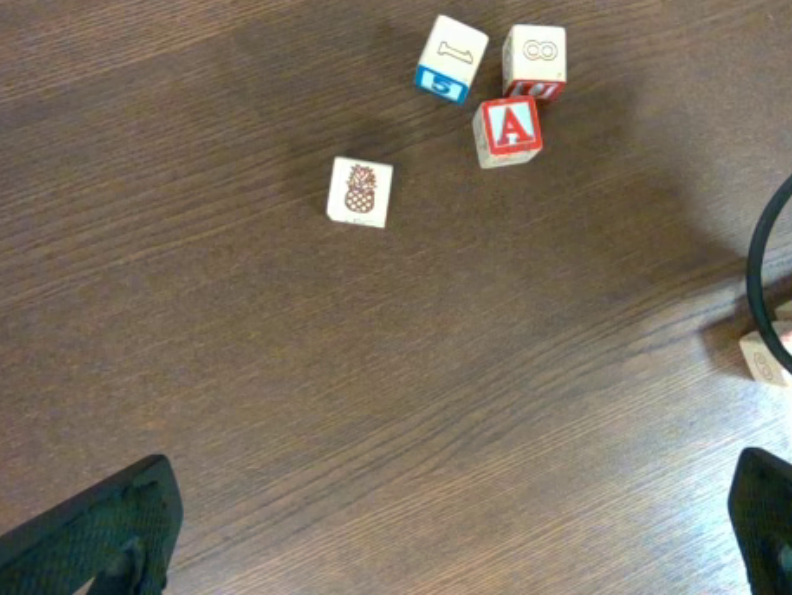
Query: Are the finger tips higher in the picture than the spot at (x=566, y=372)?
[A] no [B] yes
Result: A
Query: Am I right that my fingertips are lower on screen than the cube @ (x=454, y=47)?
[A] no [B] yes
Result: B
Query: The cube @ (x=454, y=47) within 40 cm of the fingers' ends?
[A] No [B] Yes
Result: B
